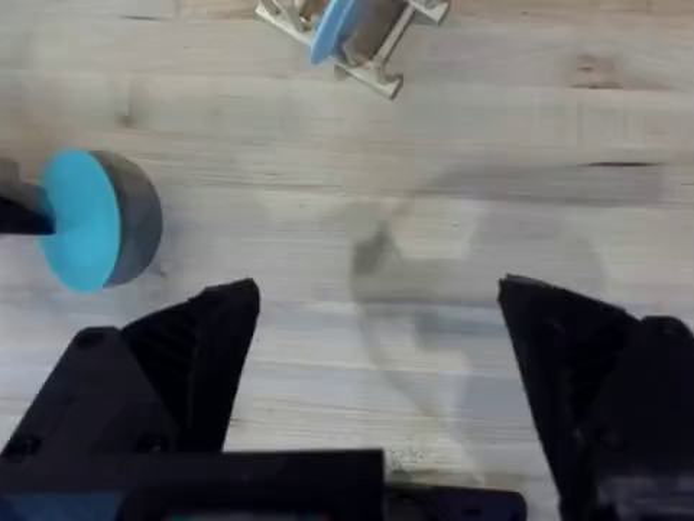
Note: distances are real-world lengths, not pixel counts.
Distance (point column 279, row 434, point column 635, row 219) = 34 centimetres
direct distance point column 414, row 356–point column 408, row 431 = 7 centimetres
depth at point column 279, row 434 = 46 centimetres
